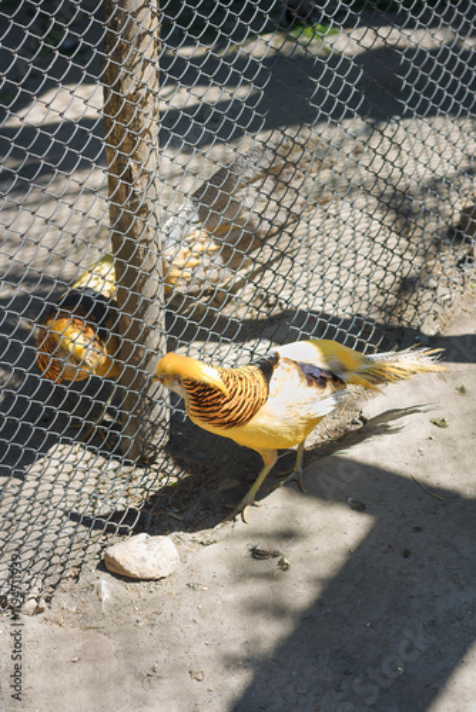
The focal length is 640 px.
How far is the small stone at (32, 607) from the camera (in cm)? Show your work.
Edges: (22, 607), (45, 607)
True size ≈ 8.0 cm
Size in pixels = 45 - 22 = 23 px
Distance from the camera = focal length * true size / size in pixels = 640 * 8.0 / 23 = 222.6 cm
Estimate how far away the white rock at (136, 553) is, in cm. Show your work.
Edges: (103, 557), (179, 557)
True size ≈ 26.1 cm
Size in pixels = 179 - 103 = 76 px
Distance from the camera = focal length * true size / size in pixels = 640 * 26.1 / 76 = 219.8 cm
